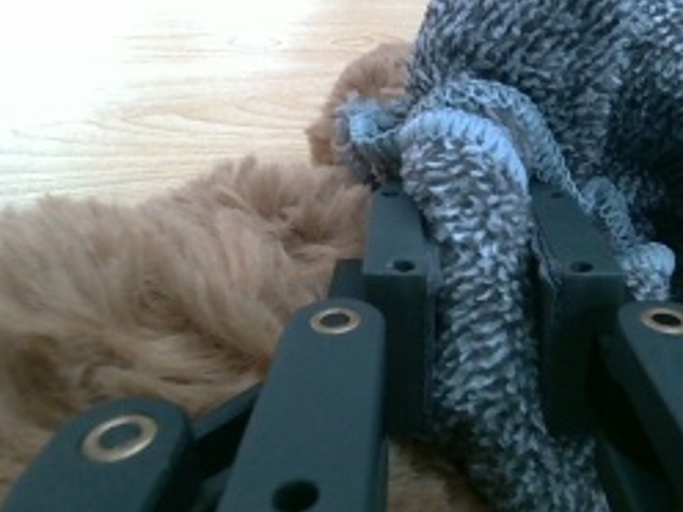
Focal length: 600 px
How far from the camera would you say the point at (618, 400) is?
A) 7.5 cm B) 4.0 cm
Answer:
A) 7.5 cm
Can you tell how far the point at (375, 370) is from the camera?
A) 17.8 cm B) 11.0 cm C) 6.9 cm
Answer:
C) 6.9 cm
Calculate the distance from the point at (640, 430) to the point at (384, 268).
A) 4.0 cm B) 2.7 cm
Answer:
A) 4.0 cm
